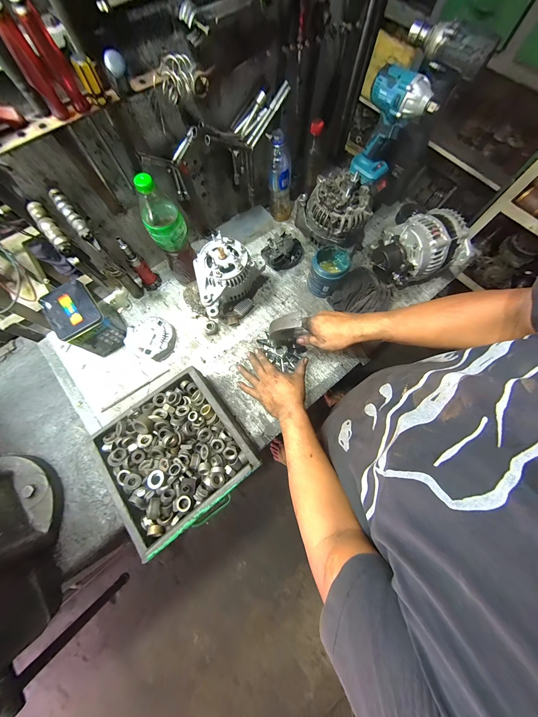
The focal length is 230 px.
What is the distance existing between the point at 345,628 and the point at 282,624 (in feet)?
4.340

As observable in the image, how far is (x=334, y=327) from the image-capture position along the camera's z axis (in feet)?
1.451

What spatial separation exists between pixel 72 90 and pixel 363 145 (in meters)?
1.679

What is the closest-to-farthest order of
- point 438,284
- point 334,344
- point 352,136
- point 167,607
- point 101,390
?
point 334,344 < point 101,390 < point 438,284 < point 167,607 < point 352,136

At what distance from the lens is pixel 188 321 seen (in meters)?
0.622

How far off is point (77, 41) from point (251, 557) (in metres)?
1.660

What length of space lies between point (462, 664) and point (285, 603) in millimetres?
1381

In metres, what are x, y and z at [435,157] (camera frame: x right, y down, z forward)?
(0.878, -1.060, 1.217)

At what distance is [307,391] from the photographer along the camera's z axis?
573 mm

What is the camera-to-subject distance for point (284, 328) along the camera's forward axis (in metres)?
0.462

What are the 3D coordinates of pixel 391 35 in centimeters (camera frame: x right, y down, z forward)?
(55.8, -147.2, 105.4)

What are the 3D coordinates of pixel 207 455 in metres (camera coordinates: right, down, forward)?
(-0.118, 0.188, 0.447)

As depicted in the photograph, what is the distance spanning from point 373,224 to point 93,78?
2.329 ft

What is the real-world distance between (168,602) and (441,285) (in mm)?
1826

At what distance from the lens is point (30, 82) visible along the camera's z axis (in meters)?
0.291

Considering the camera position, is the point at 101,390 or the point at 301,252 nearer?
the point at 101,390

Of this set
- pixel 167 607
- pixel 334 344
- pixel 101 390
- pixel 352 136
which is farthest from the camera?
pixel 352 136

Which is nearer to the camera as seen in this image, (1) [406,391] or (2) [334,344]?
(1) [406,391]

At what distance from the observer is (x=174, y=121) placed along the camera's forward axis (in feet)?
1.447

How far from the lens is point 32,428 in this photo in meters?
0.574

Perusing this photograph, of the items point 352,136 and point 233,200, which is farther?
point 352,136

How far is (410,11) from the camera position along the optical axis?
96.9 centimetres

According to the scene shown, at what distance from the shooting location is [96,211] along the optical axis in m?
0.470
